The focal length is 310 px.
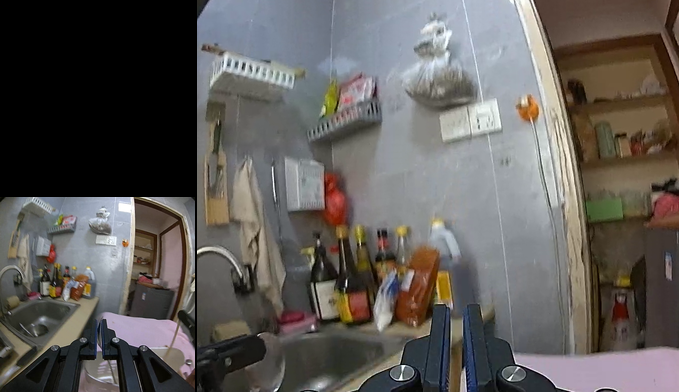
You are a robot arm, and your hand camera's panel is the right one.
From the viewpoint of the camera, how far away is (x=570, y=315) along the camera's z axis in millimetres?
681

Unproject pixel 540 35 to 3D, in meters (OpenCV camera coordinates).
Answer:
(0.278, -0.459, 0.744)

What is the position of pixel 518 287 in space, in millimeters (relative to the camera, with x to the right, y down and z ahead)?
(206, 233, 745)

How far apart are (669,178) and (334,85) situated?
77.61 inches

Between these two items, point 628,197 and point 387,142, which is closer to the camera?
point 387,142

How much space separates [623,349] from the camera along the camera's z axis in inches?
51.17

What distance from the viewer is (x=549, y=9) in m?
1.728

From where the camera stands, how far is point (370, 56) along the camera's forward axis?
3.324 feet

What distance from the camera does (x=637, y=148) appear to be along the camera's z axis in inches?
66.27

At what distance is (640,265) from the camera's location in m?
1.348

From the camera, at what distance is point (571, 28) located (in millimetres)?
1784

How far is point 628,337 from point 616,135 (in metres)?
1.272

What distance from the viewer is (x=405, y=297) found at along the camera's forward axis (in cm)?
72.9

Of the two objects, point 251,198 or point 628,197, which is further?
point 628,197

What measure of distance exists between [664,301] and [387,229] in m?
1.126

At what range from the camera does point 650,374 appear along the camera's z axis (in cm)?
27.7

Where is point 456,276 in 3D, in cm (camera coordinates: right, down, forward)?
(4.6, 19.7, 74.0)

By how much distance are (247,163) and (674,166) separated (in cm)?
224.4

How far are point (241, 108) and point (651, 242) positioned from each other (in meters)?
1.640

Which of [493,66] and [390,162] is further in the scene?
[390,162]

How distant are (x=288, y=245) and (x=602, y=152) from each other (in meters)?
1.833

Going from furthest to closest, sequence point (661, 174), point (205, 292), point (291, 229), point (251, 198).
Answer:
point (661, 174)
point (291, 229)
point (251, 198)
point (205, 292)

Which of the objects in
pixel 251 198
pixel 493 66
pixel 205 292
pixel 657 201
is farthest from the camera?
pixel 657 201
